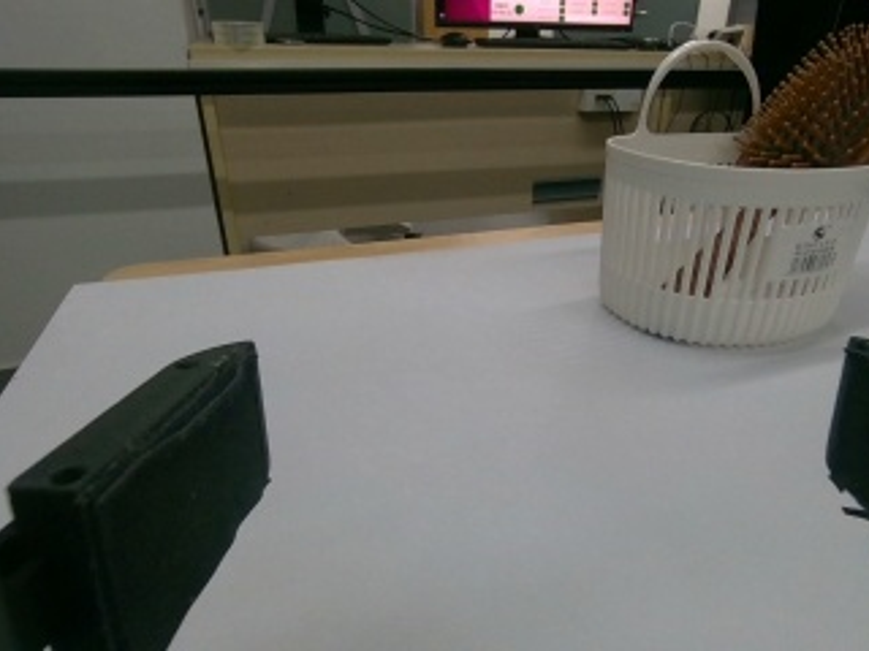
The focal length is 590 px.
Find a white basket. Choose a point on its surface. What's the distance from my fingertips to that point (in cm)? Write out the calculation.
Where the fingertips would meet: at (534, 364), depth ≈ 11.4 cm
White basket: at (718, 278), depth ≈ 31.0 cm
Ahead = object depth - fingertip depth = 31.0 - 11.4 = 19.6 cm
Right of the fingertips ≈ 11.4 cm
Down from the fingertips ≈ -3.3 cm
Distance = sqrt(ahead^2 + right^2 + down^2) = sqrt(19.6^2 + 11.4^2 + (-3.3)^2) = 22.9 cm
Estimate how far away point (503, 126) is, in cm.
152.9
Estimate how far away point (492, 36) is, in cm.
174.0
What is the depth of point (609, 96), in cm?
156.9
